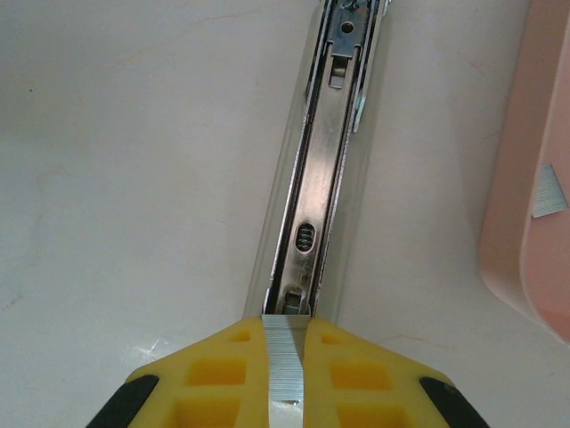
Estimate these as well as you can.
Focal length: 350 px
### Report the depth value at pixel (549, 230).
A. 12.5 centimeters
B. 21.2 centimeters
A

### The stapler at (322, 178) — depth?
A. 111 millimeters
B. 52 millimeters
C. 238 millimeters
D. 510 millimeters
A

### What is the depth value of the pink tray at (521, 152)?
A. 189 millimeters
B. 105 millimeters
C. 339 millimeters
B

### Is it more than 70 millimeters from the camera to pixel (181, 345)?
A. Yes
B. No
A

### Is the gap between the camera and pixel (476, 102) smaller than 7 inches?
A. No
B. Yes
B

